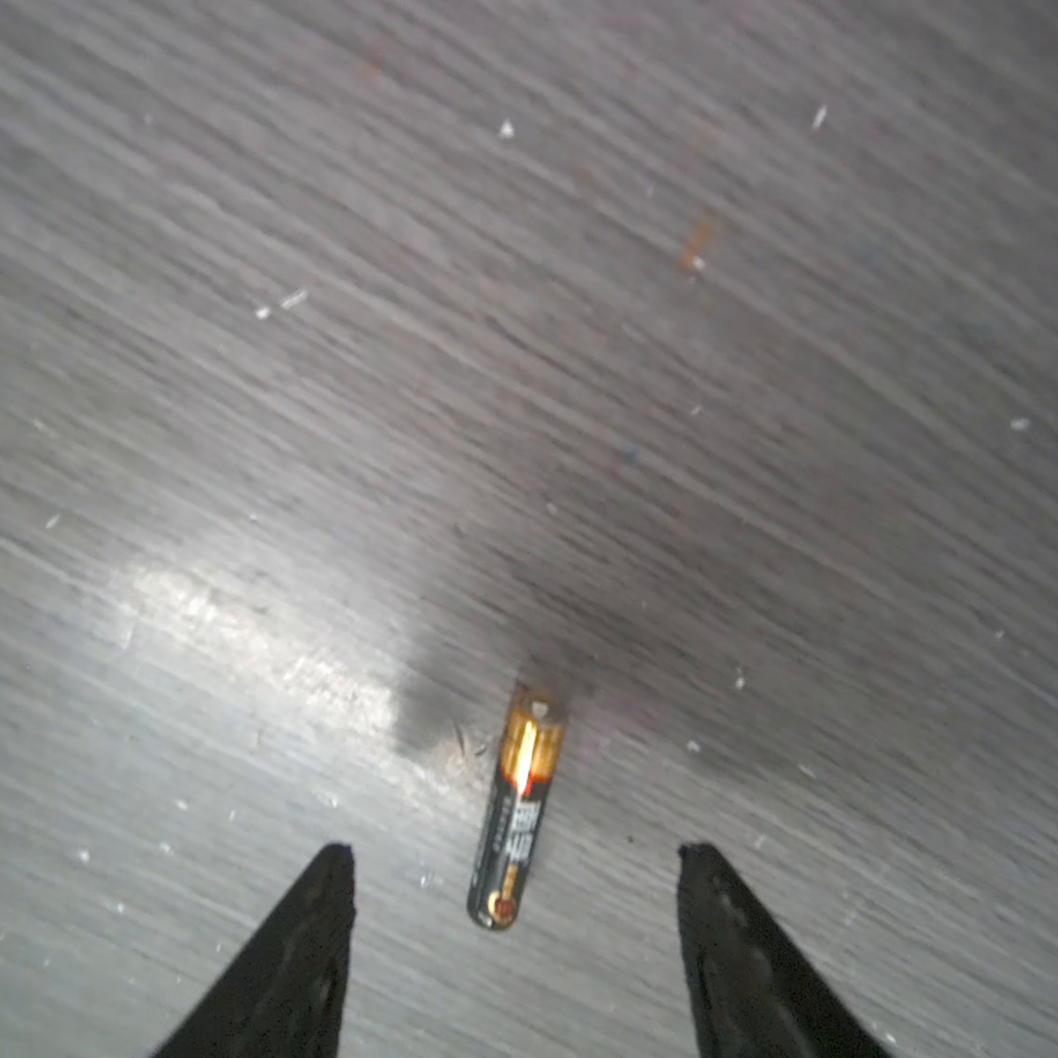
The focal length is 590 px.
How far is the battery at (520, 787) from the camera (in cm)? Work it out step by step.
Actual size ≈ 4.5 cm
Edges: (490, 928), (542, 690)
Size in pixels = √((542 - 490)² + (928 - 690)²) = 244 px
Distance from the camera = focal length · actual size / size in pixels = 590 · 4.5 / 244 = 10.9 cm
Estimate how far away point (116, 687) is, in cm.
11.3
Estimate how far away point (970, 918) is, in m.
0.12
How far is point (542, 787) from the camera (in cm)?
10.4
